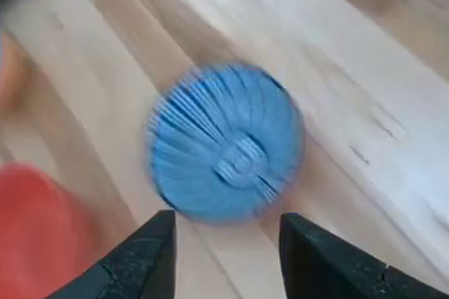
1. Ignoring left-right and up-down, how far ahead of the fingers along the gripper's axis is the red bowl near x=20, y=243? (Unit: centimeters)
Looks like 25.9 centimeters.
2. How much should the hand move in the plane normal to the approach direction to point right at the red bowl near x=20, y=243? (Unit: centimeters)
It's 17.9 centimeters left and 16.7 centimeters down.
